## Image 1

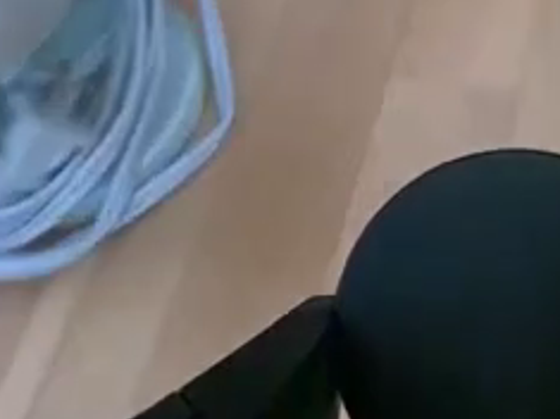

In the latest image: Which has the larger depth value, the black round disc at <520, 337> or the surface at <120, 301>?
Checking the black round disc at <520, 337> against the surface at <120, 301>, the farther from the camera turns out to be the surface at <120, 301>.
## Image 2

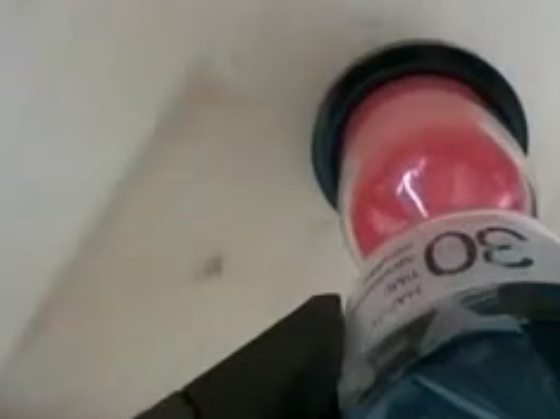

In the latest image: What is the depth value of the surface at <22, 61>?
The surface at <22, 61> has a depth from the camera of 16.4 cm.
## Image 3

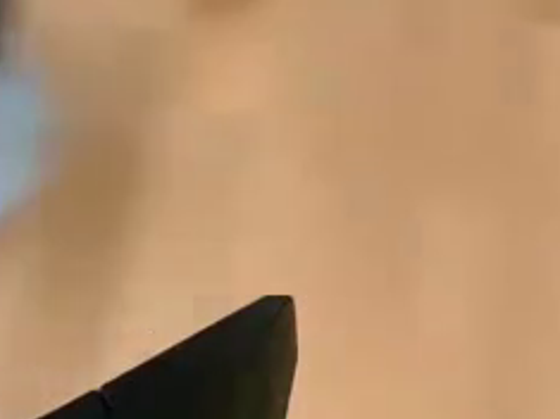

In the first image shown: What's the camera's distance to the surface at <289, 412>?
Looking through the camera, the surface at <289, 412> is about 7.9 cm away.
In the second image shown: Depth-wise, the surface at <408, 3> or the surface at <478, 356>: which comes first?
Of the surface at <408, 3> and the surface at <478, 356>, the shallower in depth is the surface at <478, 356>.
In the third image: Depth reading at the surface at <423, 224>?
Measured from the camera, the surface at <423, 224> is 35.7 cm away.
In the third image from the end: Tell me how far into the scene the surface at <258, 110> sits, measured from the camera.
The picture puts the surface at <258, 110> at a depth of 27.8 cm.
